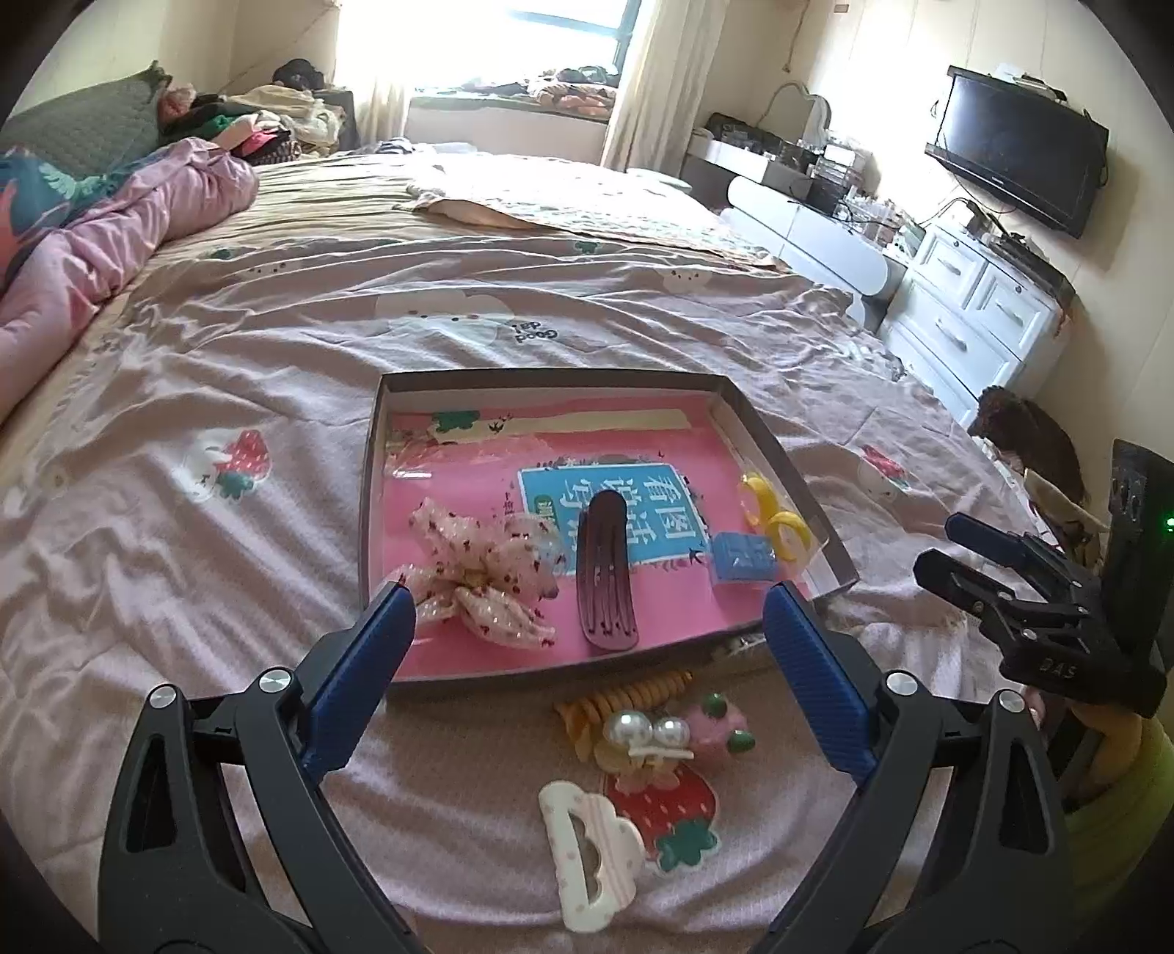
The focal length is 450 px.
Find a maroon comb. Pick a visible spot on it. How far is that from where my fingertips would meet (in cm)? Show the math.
Where the fingertips would meet: pixel (585, 586), depth ≈ 13.1 cm
Maroon comb: pixel (601, 561), depth ≈ 26.9 cm
Ahead = object depth − fingertip depth = 26.9 − 13.1 = 13.8 cm
Right of the fingertips ≈ 0.9 cm
Down from the fingertips ≈ 2.1 cm
Straight-line distance = √(ahead² + right² + down²) = √(13.8² + 0.9² + 2.1²) = 14.0 cm
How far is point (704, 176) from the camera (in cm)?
220.8
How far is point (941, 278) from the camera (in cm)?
101.9
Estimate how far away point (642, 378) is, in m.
0.38
